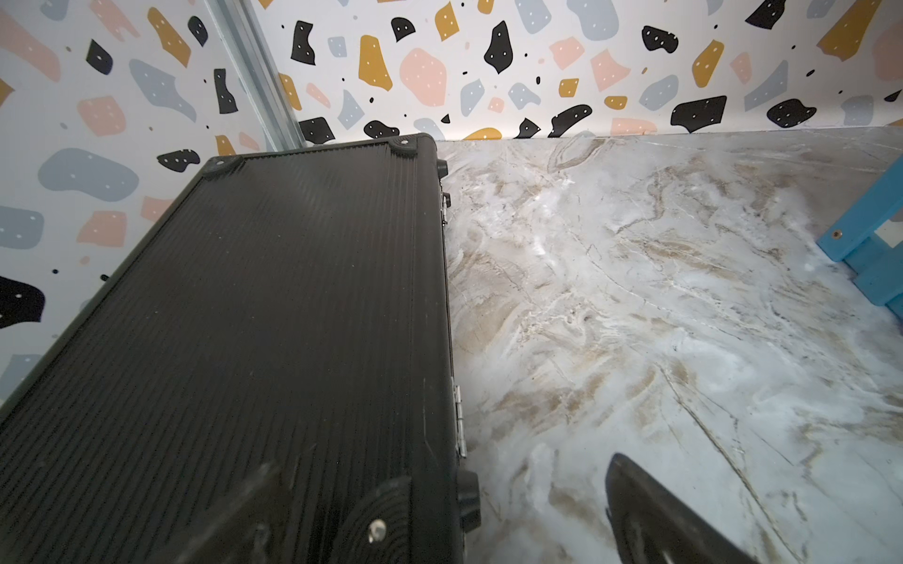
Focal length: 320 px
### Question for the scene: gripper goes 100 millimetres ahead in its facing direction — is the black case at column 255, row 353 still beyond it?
Nope

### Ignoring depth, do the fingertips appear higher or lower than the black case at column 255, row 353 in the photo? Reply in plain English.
The fingertips are lower in the photo.

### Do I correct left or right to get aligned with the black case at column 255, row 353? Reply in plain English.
In the photo, the black case at column 255, row 353 is found to the left of the gripper.

